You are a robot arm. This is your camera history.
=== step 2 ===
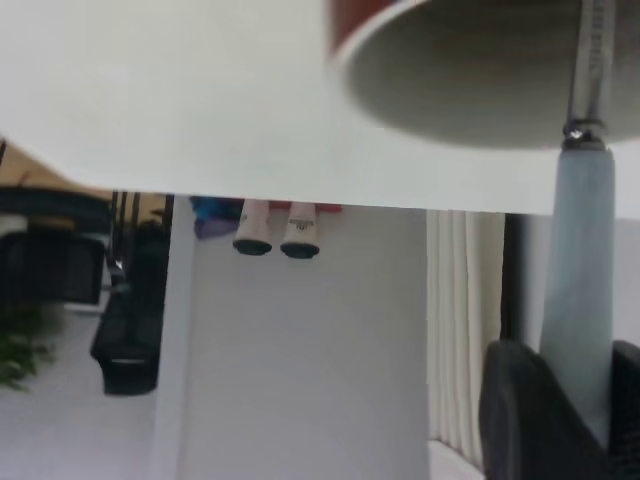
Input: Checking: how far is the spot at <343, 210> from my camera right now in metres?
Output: Looks like 1.6 m.
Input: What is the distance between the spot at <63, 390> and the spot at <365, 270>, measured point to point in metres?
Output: They're about 3.3 m apart.
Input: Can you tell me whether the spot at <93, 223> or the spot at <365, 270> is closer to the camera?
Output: The nearer one is the spot at <365, 270>.
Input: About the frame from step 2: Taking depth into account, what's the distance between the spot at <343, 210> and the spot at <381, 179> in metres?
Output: approx 1.1 m
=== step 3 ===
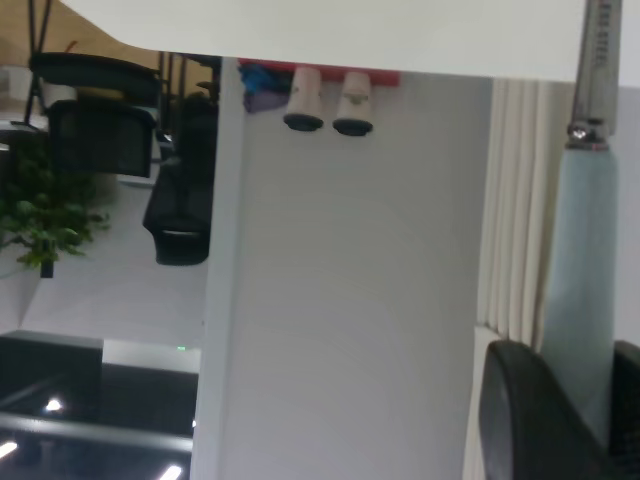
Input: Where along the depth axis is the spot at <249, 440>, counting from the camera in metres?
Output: 1.6 m from the camera.
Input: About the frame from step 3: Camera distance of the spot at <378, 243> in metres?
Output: That's 1.5 m.
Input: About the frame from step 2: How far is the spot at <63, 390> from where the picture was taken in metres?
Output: Roughly 4.1 m from the viewpoint.
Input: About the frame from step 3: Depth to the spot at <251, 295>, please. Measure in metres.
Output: 1.6 m, roughly.
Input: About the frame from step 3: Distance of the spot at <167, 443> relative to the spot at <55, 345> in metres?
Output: ~1.2 m
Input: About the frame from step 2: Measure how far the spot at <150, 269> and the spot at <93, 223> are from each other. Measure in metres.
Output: Best guess: 0.5 m.
